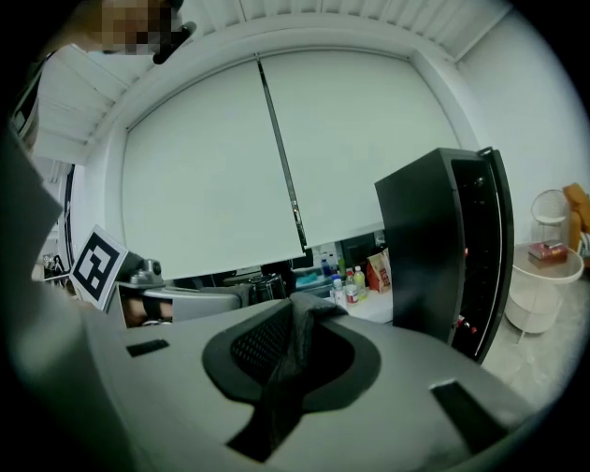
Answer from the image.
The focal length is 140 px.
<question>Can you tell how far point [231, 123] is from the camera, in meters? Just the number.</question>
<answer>0.801</answer>
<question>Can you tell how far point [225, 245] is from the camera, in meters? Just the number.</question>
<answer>0.862</answer>
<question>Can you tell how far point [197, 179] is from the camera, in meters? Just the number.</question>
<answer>0.838</answer>
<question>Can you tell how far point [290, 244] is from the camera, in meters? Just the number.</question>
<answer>0.847</answer>
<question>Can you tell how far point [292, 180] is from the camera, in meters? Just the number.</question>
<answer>0.819</answer>
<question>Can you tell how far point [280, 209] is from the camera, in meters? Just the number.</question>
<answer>0.835</answer>
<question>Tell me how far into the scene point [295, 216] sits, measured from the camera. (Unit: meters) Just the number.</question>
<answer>0.835</answer>
